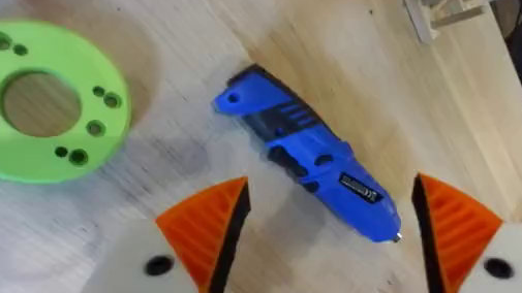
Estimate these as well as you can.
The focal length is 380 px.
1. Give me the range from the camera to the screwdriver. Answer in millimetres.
I'd say 285 mm.
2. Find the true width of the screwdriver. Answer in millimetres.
That'd be about 47 mm.
